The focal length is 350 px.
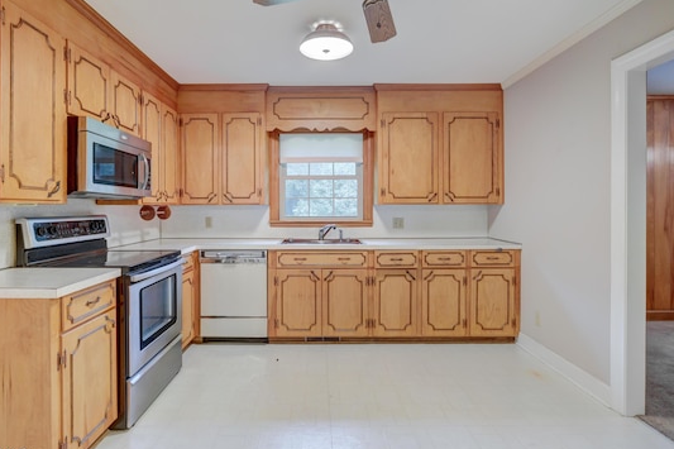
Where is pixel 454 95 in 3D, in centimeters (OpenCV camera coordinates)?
(114, -127, 346)

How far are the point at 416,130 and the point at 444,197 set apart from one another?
0.71 meters

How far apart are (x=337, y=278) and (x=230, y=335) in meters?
1.10

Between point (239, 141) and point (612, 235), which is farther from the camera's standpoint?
point (239, 141)

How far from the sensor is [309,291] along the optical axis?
3.24 metres

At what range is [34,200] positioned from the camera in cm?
167

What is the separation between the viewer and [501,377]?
107 inches

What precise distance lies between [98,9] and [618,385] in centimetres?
384

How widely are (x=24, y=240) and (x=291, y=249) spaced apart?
6.15 feet

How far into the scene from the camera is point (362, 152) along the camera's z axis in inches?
147

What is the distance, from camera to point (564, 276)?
2.72 m

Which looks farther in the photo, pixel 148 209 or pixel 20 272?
pixel 148 209

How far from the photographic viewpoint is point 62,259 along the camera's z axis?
209 centimetres

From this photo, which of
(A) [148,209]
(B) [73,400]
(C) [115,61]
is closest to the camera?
(B) [73,400]

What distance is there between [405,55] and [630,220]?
184 cm

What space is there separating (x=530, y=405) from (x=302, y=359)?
5.28 ft

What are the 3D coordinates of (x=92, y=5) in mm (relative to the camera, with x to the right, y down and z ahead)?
(-1435, -1286, 1950)

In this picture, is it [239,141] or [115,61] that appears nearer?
[115,61]

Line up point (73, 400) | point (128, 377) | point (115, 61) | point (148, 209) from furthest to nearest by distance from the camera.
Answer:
point (148, 209) → point (115, 61) → point (128, 377) → point (73, 400)

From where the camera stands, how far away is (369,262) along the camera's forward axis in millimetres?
3252

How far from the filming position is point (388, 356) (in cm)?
305

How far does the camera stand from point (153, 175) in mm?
2823

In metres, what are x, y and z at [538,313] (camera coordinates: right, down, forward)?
(1.66, 0.73, 3.06)
